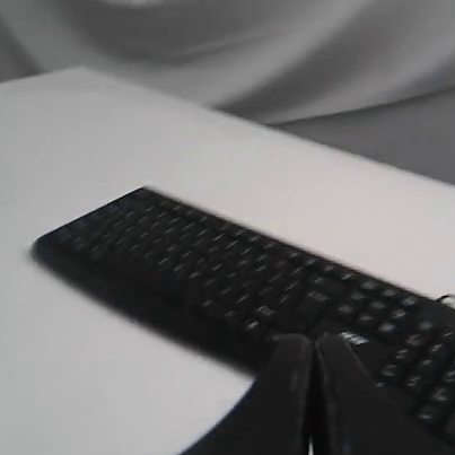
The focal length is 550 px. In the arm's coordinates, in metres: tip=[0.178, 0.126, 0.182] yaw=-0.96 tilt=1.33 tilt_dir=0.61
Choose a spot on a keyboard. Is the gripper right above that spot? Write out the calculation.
Keyboard: at (213, 282)
Spot straight below the gripper: below the picture
Error right in the picture ~ -0.074 m
Error up in the picture ~ 0.296 m
Picture right, in the arm's axes = (cos(yaw), sin(yaw)) = (cos(-0.96), sin(-0.96)) = (0.574, -0.819)
Picture up, in the arm's axes = (-sin(yaw), cos(yaw)) = (0.819, 0.574)
Move = error right * picture right + error up * picture up = -0.074 * (0.574, -0.819) + 0.296 * (0.819, 0.574) = (0.200, 0.231) m
New position = tip + move = (0.178, 0.126) + (0.200, 0.231) = (0.378, 0.357) m
Distance to move = sqrt(0.200**2 + 0.231**2) = 0.306 m
Lined up (within 0.02 m)? 0.306 >= 0.02, so no
